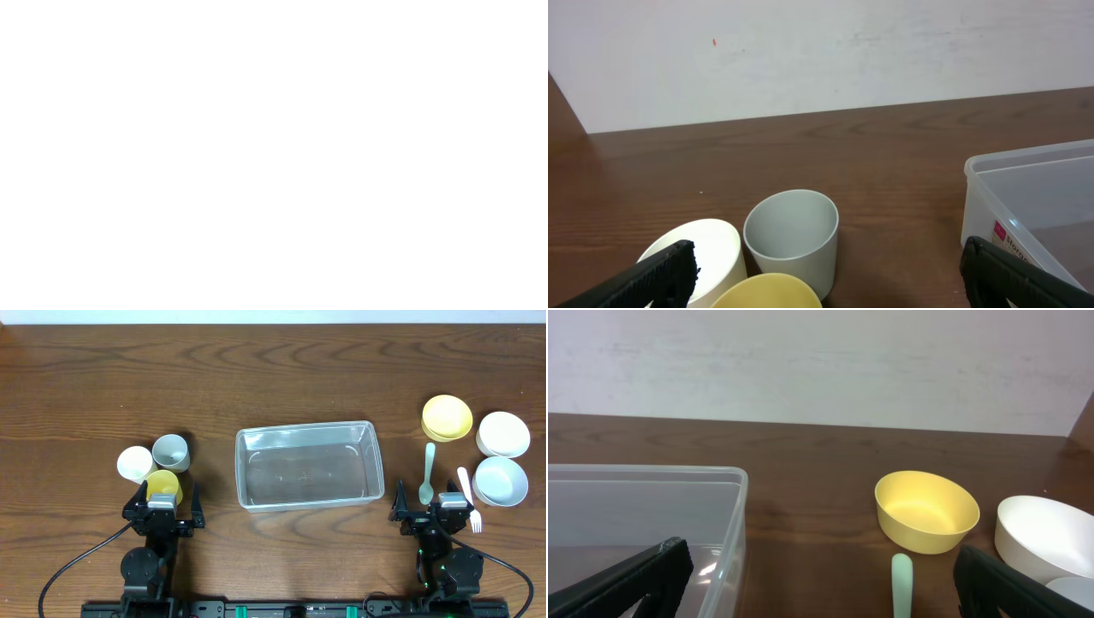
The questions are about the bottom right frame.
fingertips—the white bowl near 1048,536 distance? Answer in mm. 369
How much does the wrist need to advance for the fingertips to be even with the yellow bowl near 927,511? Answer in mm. 247
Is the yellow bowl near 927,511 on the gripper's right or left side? right
